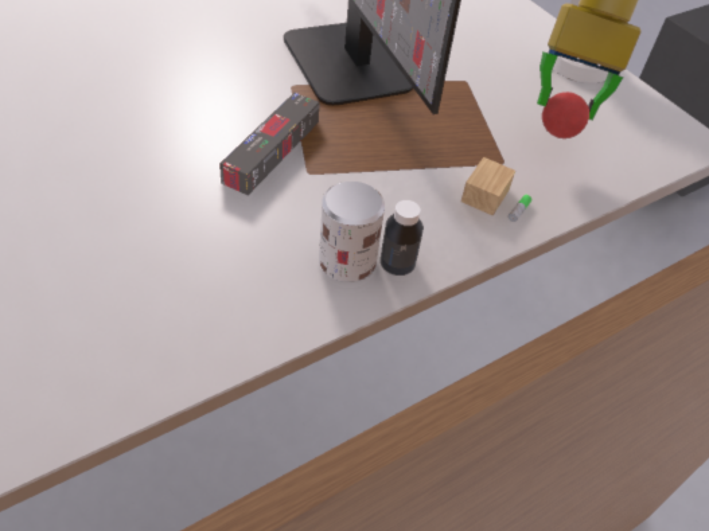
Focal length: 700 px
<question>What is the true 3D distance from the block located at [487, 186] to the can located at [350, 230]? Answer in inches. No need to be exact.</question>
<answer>approx. 10 inches</answer>
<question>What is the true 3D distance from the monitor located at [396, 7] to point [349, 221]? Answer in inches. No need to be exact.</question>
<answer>approx. 14 inches</answer>
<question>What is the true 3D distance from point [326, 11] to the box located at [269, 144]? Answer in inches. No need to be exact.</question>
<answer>approx. 18 inches</answer>
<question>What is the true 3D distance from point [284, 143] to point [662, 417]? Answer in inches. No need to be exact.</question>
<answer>approx. 24 inches</answer>
